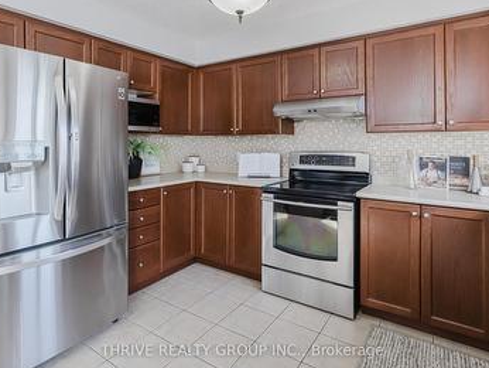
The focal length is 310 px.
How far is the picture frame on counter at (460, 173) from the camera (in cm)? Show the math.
Endpoints: (459, 155), (459, 189)
Actual span ≈ 25.6 cm
Span in pixels = 189 - 155 = 34 px
Distance = focal length · actual span / span in pixels = 310 · 25.6 / 34 = 233.4 cm
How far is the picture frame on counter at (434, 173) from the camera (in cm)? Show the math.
Endpoints: (432, 156), (432, 186)
Actual span ≈ 24.3 cm
Span in pixels = 186 - 156 = 30 px
Distance = focal length · actual span / span in pixels = 310 · 24.3 / 30 = 251.1 cm
